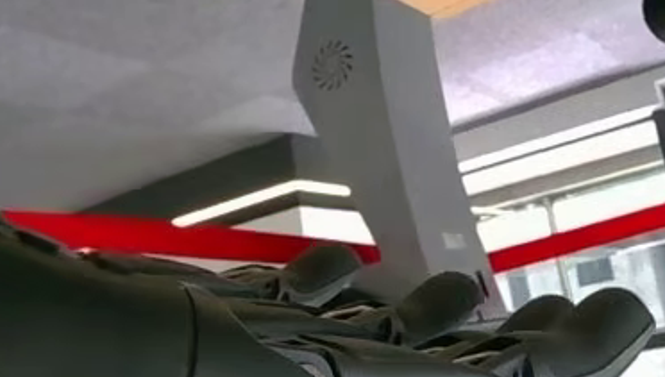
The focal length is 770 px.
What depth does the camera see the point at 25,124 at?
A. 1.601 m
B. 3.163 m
B.
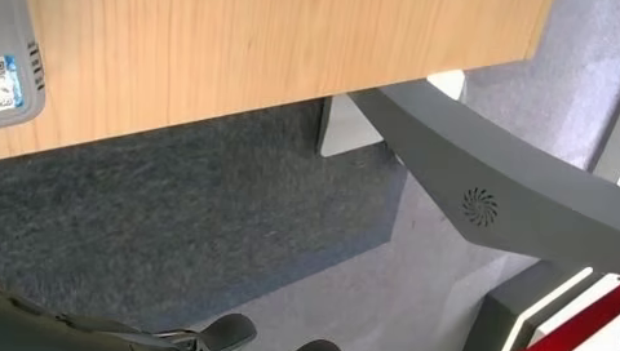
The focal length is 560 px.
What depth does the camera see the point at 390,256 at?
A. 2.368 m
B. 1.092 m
A.
